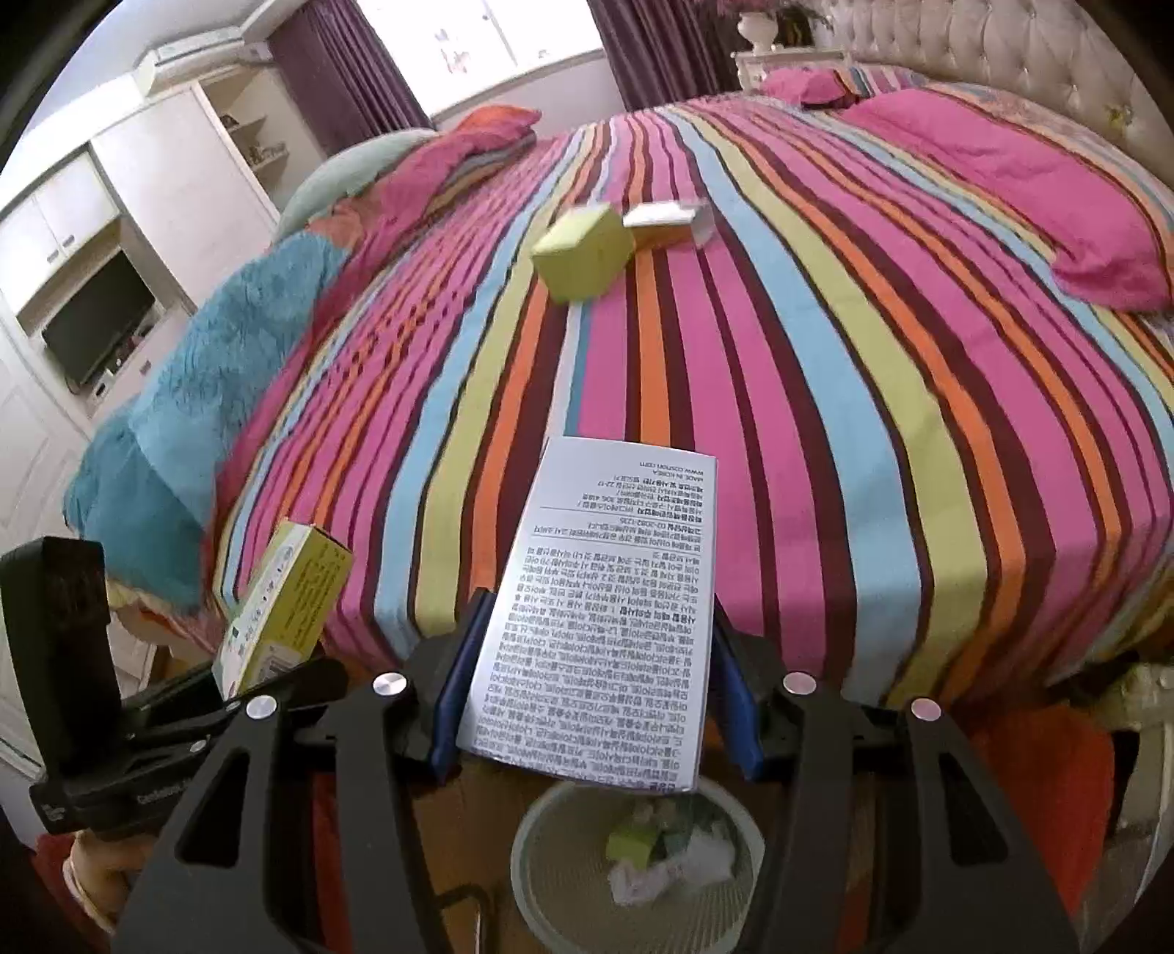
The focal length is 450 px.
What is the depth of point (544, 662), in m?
0.085
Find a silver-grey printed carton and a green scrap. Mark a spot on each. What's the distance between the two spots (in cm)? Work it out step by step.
Silver-grey printed carton: at (602, 624), depth ≈ 9.0 cm
Green scrap: at (630, 843), depth ≈ 41.4 cm
Difference across the image ≈ 40.8 cm
Depth difference = 41.4 − 9.0 = 32.4 cm
Total distance = √(difference across the image² + depth difference²) = √(40.8² + 32.4²) = 52.1 cm
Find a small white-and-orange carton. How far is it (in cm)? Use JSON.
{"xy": [664, 219], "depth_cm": 33.8}
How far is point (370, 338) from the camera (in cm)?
49.1
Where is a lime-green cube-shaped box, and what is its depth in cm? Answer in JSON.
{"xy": [582, 253], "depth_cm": 31.2}
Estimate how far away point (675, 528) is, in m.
0.105
